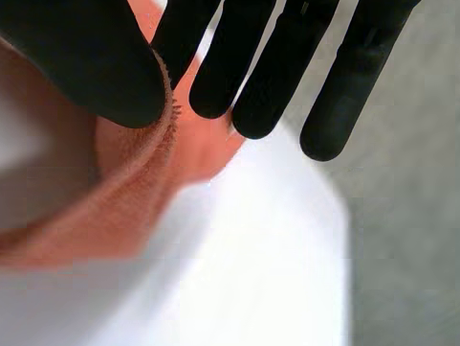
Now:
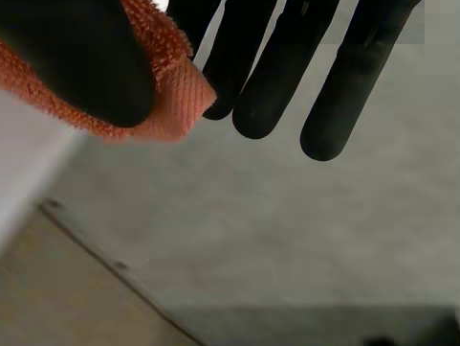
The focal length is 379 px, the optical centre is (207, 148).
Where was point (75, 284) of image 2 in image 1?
out of view
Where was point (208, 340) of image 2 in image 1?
out of view
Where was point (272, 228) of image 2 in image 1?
out of view
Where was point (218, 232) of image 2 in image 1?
out of view
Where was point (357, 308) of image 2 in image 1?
out of view
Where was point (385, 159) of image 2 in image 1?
out of view
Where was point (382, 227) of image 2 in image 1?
out of view
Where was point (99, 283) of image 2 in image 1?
out of view
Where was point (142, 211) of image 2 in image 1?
out of view
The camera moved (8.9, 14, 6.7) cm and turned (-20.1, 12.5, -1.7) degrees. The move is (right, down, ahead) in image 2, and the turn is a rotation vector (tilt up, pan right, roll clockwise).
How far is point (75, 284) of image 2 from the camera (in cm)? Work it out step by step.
In image 1: out of view, so can't triangulate
Estimated depth ~ 93.9 cm
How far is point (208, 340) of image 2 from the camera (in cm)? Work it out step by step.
In image 1: out of view, so can't triangulate
Estimated depth ~ 125.3 cm
